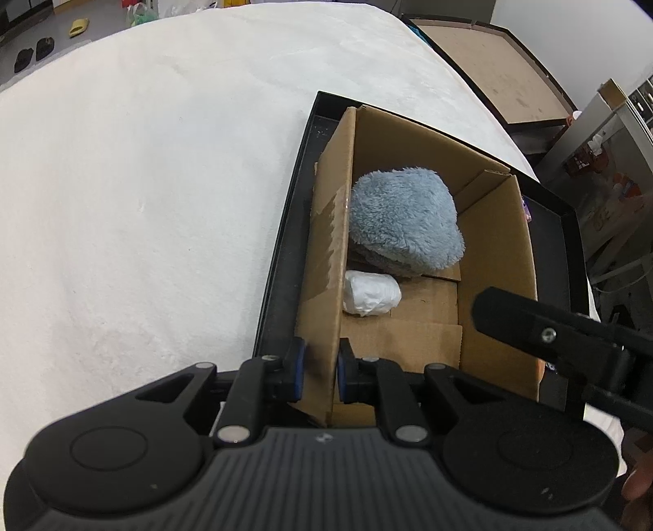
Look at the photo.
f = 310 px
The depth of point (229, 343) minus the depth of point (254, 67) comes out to -0.106 metres.
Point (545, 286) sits 0.304 metres from the camera.
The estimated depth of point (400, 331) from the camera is 0.227 metres.
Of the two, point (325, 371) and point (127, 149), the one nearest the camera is point (325, 371).
